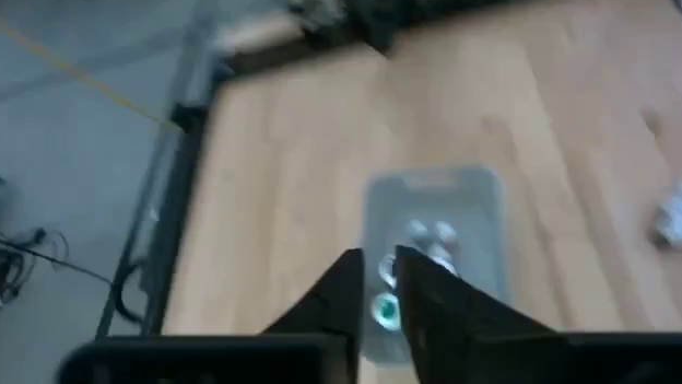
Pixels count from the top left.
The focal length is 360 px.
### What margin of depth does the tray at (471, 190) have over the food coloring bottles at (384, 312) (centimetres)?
Roughly 12.9 centimeters farther from the camera.

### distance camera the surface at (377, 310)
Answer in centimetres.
The depth is 29.6 centimeters.

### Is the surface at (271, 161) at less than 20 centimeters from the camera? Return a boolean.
False

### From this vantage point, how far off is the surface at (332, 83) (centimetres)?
Depth: 58.4 centimeters.

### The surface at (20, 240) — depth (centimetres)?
199.7 centimeters from the camera.

